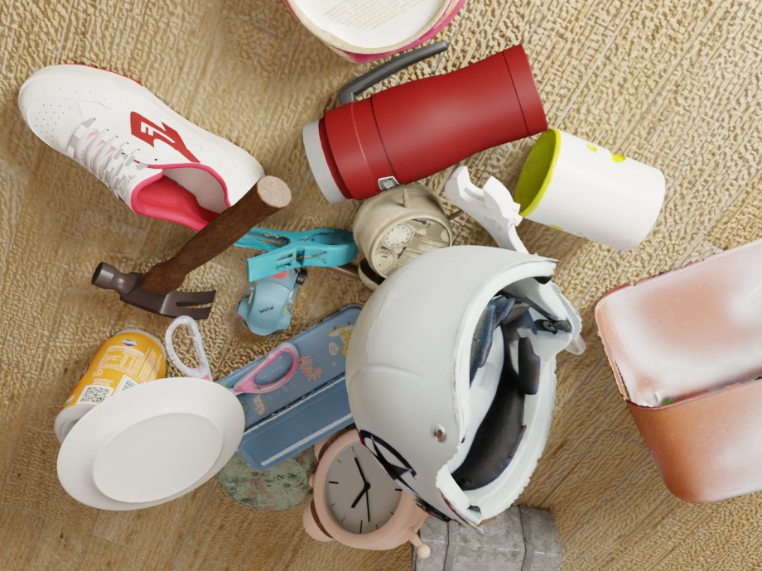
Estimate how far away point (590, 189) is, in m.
0.641
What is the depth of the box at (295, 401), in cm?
83.8
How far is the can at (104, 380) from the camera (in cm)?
81.2
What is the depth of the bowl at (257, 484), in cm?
92.8
